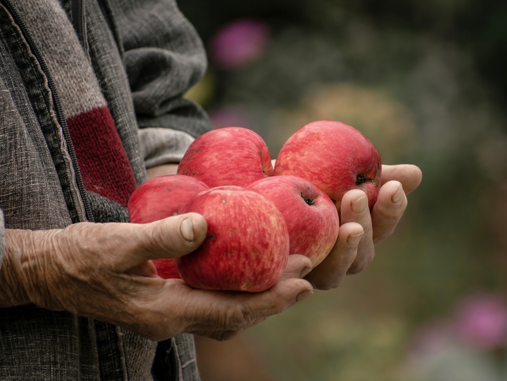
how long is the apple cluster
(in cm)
17.4 cm.
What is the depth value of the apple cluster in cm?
45.4 cm.
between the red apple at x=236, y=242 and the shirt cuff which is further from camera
The shirt cuff.
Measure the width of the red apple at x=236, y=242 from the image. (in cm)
7.1 cm.
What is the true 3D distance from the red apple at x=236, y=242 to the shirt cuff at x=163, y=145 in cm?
23.8 cm.
